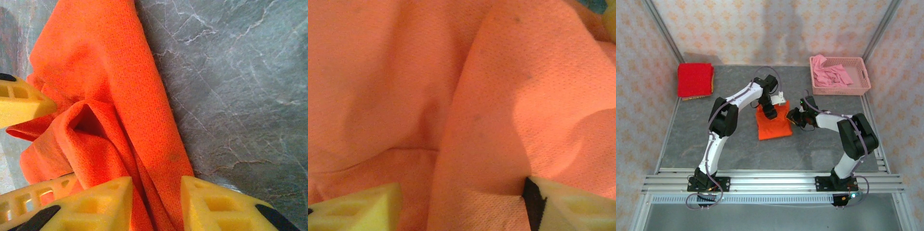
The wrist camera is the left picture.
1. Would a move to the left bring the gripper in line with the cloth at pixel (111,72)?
yes
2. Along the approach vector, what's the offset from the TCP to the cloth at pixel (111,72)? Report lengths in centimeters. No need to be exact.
The forward offset of the cloth at pixel (111,72) from the gripper's fingertips along the approach axis is 4 centimeters.
